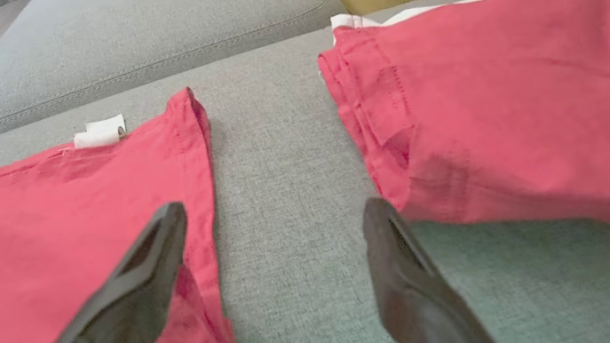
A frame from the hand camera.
1. Could you check which is nearer to the camera, the spot at pixel <94, 222> or the spot at pixel <607, 329>? Return JSON.
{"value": "spot at pixel <607, 329>"}
2. Next: the spot at pixel <37, 61> or the spot at pixel <67, 155>, which is closer to the camera? Return JSON.
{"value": "spot at pixel <67, 155>"}
3. Can you tell me whether the spot at pixel <289, 83> or the spot at pixel <190, 32> is closer to the camera? Return JSON.
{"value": "spot at pixel <289, 83>"}
